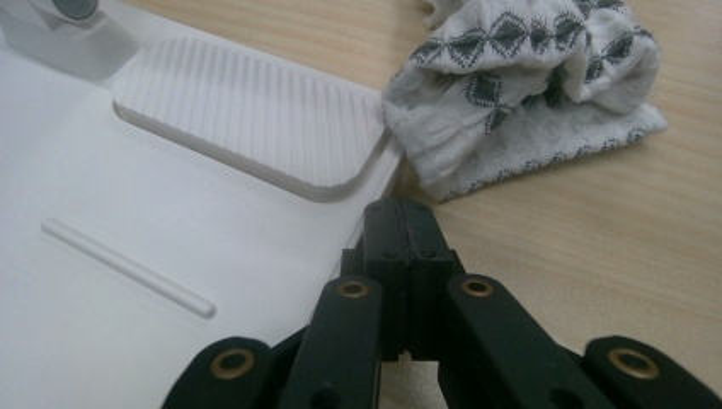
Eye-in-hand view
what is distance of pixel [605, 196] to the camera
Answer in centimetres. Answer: 12.4 cm
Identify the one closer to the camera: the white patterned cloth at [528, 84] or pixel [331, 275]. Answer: pixel [331, 275]
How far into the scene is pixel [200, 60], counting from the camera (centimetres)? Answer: 12.0 cm
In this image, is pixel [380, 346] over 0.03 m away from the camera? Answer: yes
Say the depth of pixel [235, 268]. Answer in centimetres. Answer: 9.4 cm
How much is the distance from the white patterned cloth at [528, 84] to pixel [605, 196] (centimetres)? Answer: 5.0 cm
